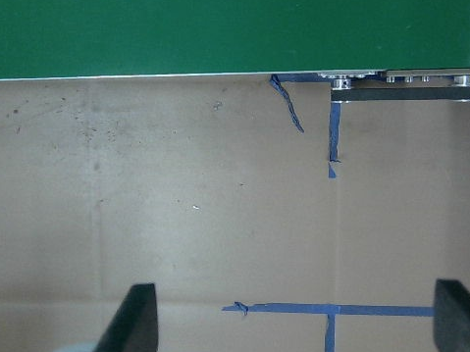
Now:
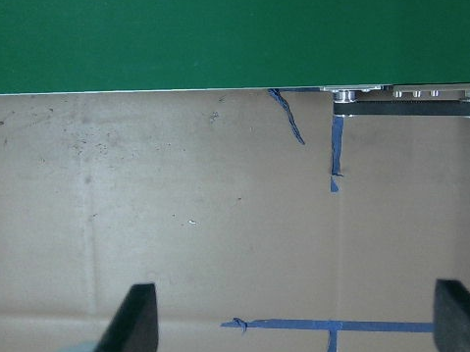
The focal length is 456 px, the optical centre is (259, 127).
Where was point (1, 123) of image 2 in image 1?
[15, 111]
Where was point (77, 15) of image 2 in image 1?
[91, 5]
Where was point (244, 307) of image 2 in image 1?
[245, 291]
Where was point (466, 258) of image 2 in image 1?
[459, 243]
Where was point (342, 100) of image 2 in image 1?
[339, 87]
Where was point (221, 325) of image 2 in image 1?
[222, 308]
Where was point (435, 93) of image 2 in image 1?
[426, 78]
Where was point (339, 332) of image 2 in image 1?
[338, 316]
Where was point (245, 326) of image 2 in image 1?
[246, 309]
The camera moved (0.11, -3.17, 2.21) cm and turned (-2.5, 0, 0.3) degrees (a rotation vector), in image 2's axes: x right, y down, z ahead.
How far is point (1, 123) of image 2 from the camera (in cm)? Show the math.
Same point in image 1: (15, 111)
Lens distortion: small
Corrected for the turn = (15, 111) rotated by (2.5, 0, -0.3) degrees = (14, 92)
Parallax in y = 92 - 123 = -31 px
Pixels from centre = 92 - 127 = -35 px
Depth = (focal length * move down - pixels from centre * move ahead) / parallax = (456 * (-3.17) - (-35) * 2.21) / (-31) = (-1445.52 - (-77.35)) / (-31) = -1368.17 / (-31) = 44.1 cm
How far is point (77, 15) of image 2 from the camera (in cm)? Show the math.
Same point in image 1: (91, 5)
Lens distortion: small
Corrected for the turn = (91, 5) rotated by (2.5, 0, -0.3) degrees = (88, -16)
Parallax in y = -16 - 15 = -31 px
Pixels from centre = -16 - 127 = -143 px
Depth = (focal length * move down - pixels from centre * move ahead) / parallax = (456 * (-3.17) - (-143) * 2.21) / (-31) = (-1445.52 - (-316.03)) / (-31) = -1129.49 / (-31) = 36.4 cm
